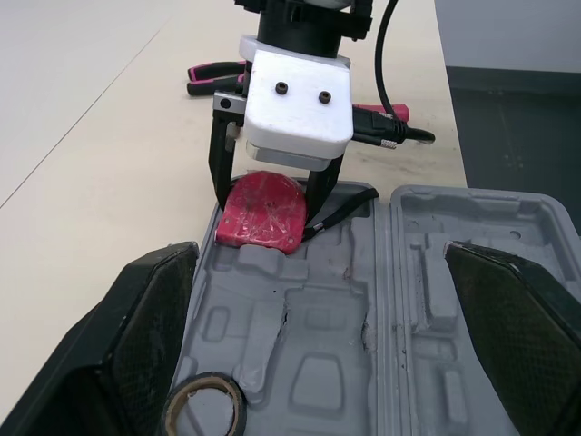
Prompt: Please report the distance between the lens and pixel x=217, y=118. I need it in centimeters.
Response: Looks like 20.6 centimeters.

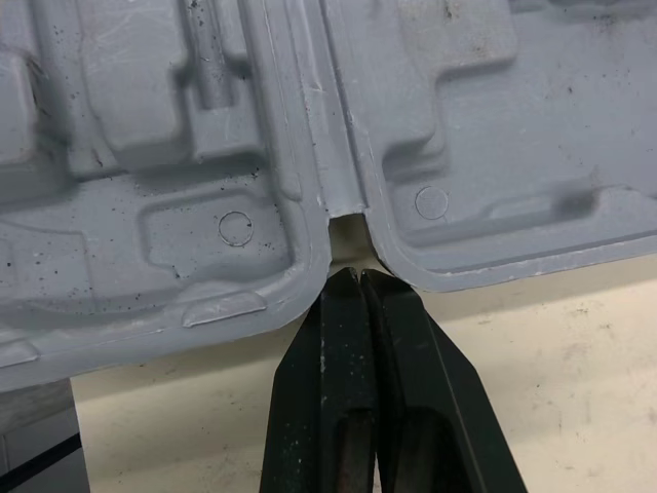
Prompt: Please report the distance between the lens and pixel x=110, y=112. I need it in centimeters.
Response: Looks like 8.3 centimeters.

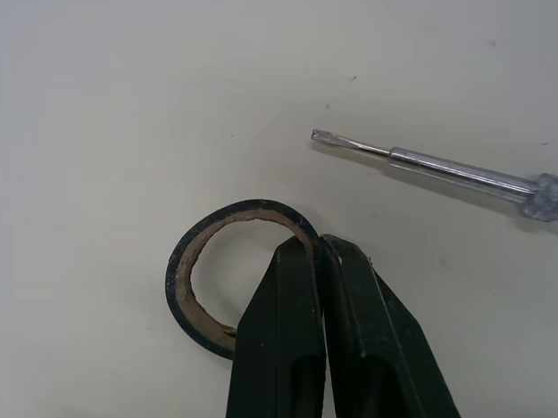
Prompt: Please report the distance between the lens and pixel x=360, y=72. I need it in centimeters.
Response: Looks like 11.6 centimeters.

